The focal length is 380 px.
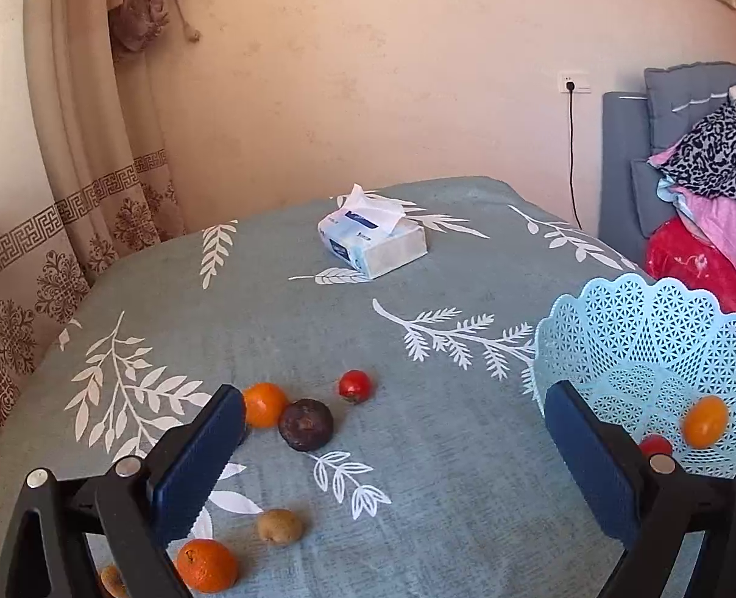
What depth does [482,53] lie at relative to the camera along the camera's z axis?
1.058 metres

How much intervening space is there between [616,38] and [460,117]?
0.899 metres

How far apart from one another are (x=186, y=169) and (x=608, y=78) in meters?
1.703

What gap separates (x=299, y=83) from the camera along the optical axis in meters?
1.019

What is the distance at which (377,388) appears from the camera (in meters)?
0.312

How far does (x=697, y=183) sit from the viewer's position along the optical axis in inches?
37.05

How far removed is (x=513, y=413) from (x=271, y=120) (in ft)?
3.639

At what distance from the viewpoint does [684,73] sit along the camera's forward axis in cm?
93.9

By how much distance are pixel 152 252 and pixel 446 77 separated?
3.452 feet

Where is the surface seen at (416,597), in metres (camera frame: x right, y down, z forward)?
(0.024, 0.171, 0.163)

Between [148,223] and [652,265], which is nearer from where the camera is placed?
[148,223]

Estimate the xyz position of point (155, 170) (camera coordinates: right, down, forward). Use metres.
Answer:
(-0.673, -0.387, 0.986)

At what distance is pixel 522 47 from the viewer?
1.059m

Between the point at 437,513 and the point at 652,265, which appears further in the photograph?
the point at 652,265

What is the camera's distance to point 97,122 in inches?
24.06

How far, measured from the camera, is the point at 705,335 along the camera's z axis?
0.227 metres

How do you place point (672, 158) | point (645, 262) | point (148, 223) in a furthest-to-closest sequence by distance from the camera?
1. point (645, 262)
2. point (672, 158)
3. point (148, 223)

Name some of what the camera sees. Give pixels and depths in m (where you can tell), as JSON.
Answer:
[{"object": "red fruit", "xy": [355, 384], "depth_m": 0.296}, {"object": "kiwi", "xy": [279, 526], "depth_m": 0.197}, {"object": "dark round fruit", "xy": [306, 424], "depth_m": 0.265}, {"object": "table", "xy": [459, 547], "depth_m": 0.185}, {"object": "tissue box", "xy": [371, 242], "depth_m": 0.432}, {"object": "brownish fruit", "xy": [114, 582]}]
